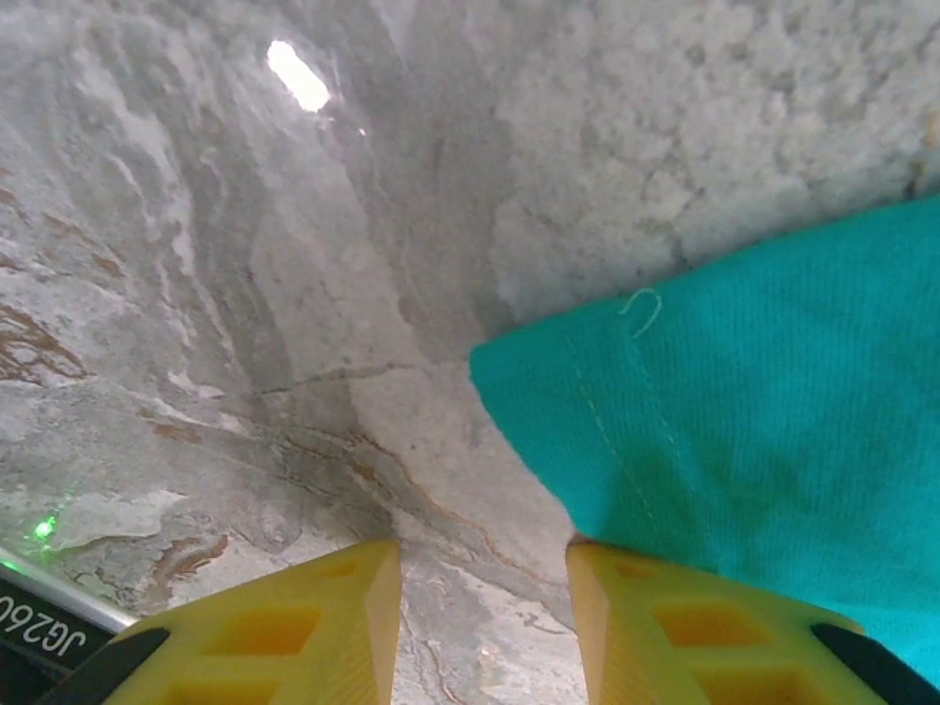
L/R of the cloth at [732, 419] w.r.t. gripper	right
